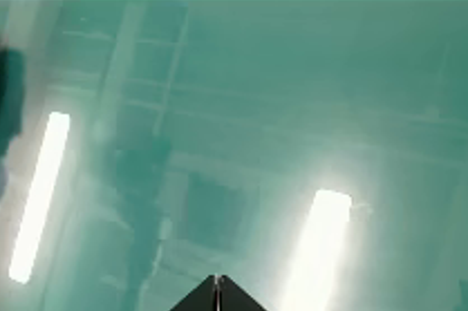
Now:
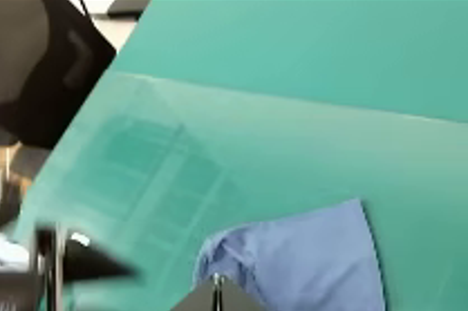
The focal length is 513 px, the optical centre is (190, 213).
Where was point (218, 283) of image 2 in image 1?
on the gripper
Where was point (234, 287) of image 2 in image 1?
on the gripper
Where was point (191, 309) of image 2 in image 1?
on the gripper
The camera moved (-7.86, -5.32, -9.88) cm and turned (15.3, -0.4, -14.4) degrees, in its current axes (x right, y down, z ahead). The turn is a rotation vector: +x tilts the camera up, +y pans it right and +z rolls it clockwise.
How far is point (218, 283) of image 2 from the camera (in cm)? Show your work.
Same point in image 1: it moves with the camera, so can't triangulate
Depth: about 16.0 cm
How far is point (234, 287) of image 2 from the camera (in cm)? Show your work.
Same point in image 1: it moves with the camera, so can't triangulate
Depth: about 15.5 cm
